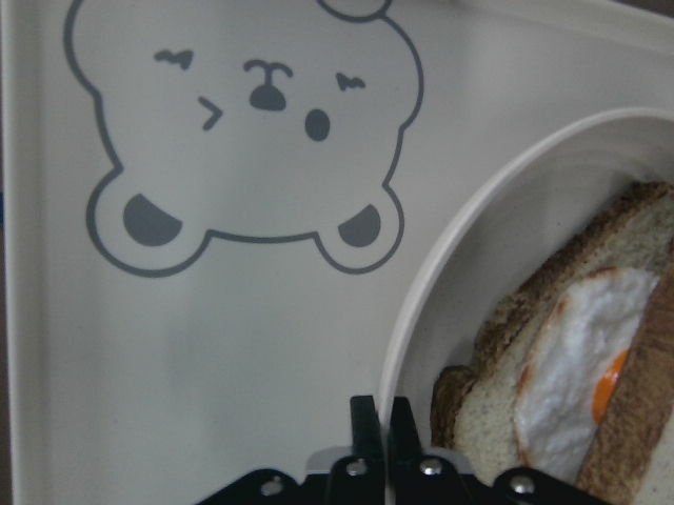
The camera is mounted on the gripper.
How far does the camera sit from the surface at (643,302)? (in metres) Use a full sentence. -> Along the camera's viewing axis, the surface at (643,302) is 0.17 metres out.
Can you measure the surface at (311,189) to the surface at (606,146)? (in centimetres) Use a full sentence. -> The surface at (311,189) and the surface at (606,146) are 10 centimetres apart.
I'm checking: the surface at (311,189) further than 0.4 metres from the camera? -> No.
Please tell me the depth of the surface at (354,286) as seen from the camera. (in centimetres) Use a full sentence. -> The surface at (354,286) lies at roughly 18 centimetres from the camera.
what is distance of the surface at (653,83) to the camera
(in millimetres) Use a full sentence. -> In camera coordinates, the surface at (653,83) has a depth of 228 millimetres.
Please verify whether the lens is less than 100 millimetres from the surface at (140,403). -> No.
